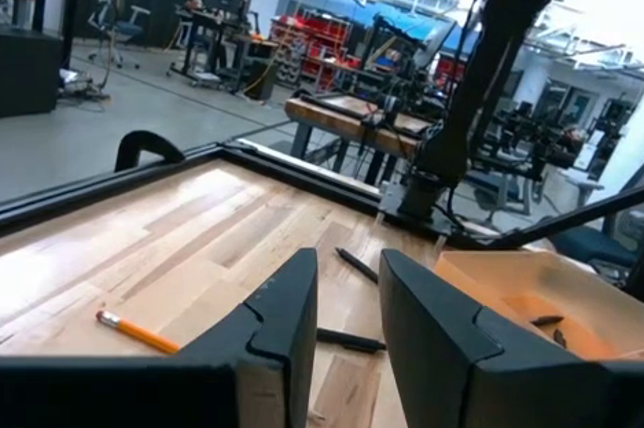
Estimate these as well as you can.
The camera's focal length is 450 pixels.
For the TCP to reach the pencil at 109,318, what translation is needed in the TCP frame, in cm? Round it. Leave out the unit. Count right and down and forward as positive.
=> -17, 15, 19
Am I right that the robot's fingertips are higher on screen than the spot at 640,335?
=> yes
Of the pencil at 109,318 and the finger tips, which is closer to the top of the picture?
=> the finger tips
